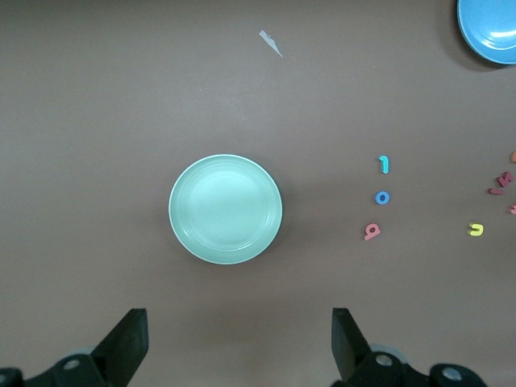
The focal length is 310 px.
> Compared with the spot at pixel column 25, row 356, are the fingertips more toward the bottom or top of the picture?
Top
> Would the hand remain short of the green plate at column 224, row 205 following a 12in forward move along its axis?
Yes
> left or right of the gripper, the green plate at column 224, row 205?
Left
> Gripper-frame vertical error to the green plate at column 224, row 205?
Up: 0.4in
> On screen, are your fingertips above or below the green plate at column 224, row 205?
Below
